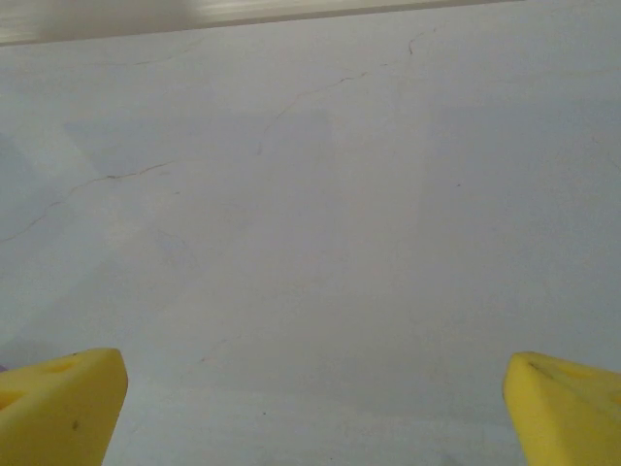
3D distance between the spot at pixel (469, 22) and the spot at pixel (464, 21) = 5 millimeters
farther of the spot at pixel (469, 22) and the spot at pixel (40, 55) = the spot at pixel (40, 55)
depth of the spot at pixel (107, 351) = 87 millimeters
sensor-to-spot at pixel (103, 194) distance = 257 millimeters
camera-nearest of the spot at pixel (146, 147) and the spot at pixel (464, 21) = the spot at pixel (146, 147)
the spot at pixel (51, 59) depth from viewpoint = 412 millimeters
